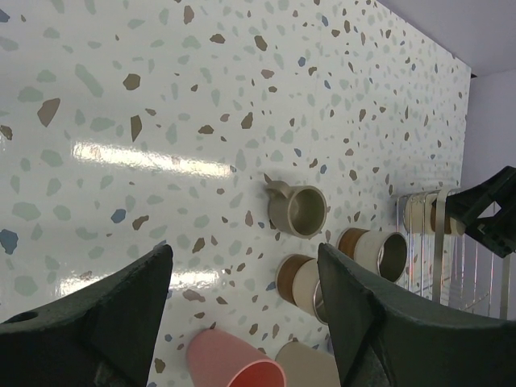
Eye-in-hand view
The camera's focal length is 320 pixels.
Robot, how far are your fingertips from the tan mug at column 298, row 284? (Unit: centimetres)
26.6
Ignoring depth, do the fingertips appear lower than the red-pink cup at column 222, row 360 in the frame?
no
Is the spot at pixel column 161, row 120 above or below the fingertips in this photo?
above
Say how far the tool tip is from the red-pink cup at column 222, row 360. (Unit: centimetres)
21.0
